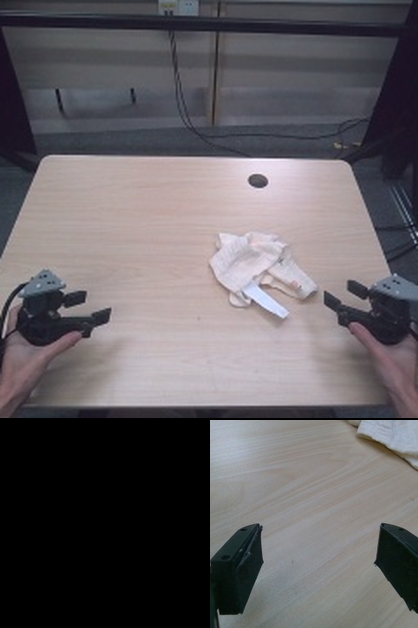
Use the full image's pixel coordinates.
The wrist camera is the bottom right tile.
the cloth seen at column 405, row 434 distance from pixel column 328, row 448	126 millimetres
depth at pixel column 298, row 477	209 millimetres
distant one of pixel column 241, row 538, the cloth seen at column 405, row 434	the cloth seen at column 405, row 434
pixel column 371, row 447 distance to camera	287 millimetres
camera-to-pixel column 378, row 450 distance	286 millimetres
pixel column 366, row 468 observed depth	253 millimetres
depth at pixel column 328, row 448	255 millimetres
